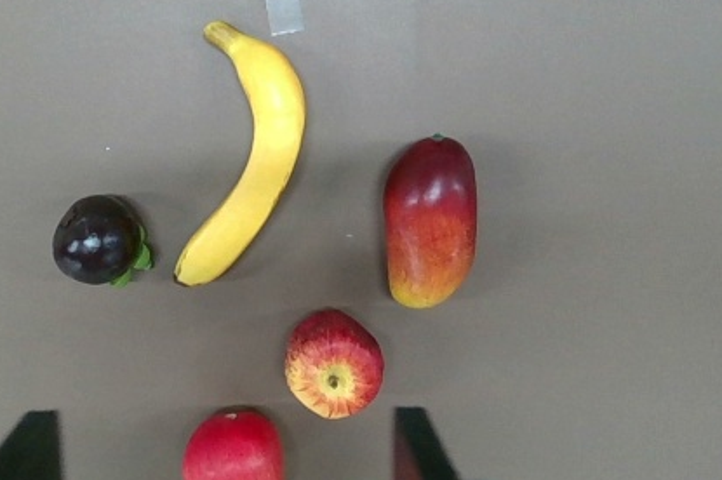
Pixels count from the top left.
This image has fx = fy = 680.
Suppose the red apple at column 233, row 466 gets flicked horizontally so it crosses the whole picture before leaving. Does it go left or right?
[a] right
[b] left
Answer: [a] right
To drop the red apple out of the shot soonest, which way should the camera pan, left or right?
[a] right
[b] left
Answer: [a] right
